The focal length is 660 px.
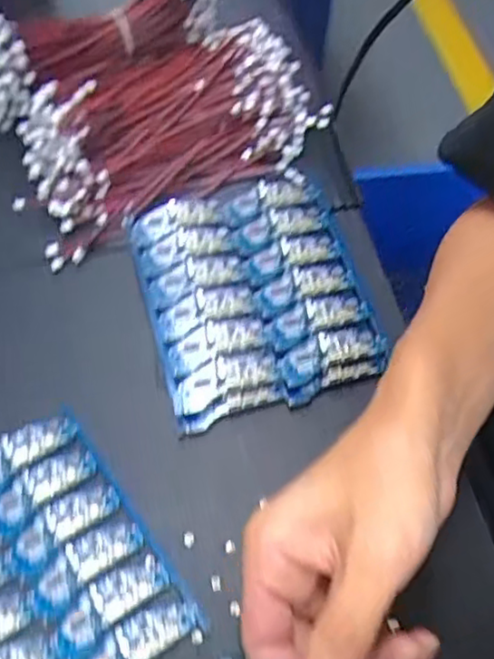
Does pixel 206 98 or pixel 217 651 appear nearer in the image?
pixel 217 651

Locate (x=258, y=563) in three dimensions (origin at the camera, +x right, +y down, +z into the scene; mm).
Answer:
(4, 90, 246)

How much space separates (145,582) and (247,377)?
131mm

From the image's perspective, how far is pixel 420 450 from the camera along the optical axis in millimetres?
250

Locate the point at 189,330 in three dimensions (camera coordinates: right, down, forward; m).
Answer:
(-0.036, 0.001, 0.418)

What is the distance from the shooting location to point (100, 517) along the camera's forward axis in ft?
1.181

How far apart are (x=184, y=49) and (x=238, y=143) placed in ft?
0.316

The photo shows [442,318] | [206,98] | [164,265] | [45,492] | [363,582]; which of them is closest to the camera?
[363,582]

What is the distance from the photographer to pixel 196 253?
1.459 feet

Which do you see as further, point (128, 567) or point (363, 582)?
point (128, 567)

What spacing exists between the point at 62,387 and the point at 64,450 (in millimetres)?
110

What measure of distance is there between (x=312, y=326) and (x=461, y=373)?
0.132m

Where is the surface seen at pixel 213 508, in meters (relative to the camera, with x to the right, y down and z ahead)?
(-0.027, 0.142, 0.512)

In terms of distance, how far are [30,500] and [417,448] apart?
22.5 cm

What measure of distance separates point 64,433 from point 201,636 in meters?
0.141

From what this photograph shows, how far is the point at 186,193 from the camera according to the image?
0.489 metres

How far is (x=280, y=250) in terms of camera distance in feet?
1.474

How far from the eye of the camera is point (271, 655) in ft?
0.773

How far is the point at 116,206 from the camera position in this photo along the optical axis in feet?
1.569

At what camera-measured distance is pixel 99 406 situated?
49.7cm

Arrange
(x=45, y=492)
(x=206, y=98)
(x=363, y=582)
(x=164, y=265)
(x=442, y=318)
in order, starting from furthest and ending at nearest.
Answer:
(x=206, y=98), (x=164, y=265), (x=45, y=492), (x=442, y=318), (x=363, y=582)

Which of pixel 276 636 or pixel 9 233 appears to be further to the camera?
pixel 9 233

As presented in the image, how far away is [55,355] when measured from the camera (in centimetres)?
47.4
